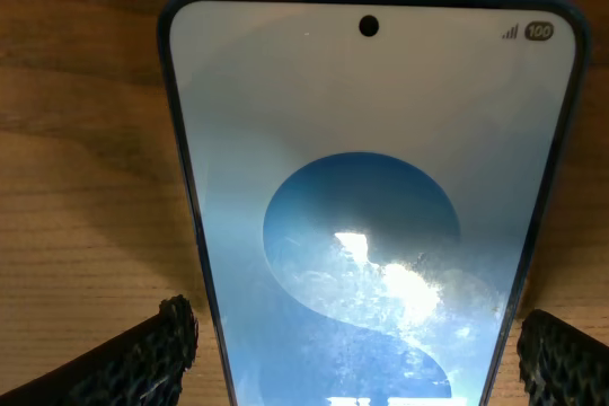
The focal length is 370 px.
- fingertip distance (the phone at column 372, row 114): 5.7 cm
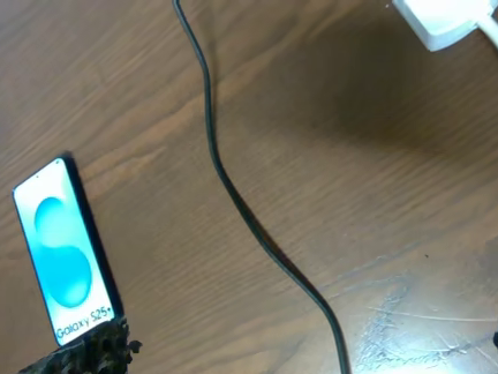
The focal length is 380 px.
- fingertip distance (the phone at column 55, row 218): 31.8 cm
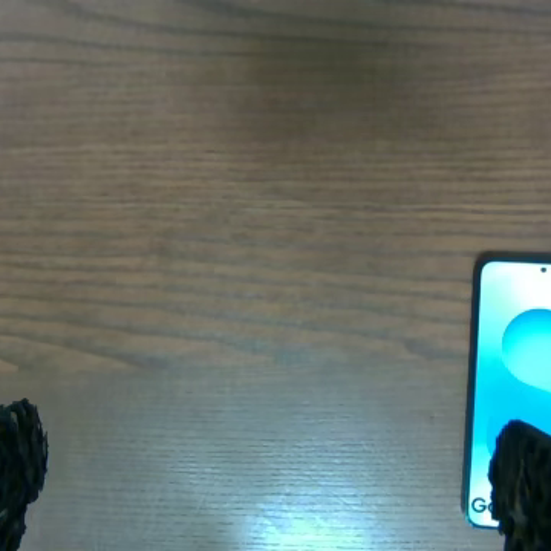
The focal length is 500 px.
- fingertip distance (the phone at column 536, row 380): 25.2 cm
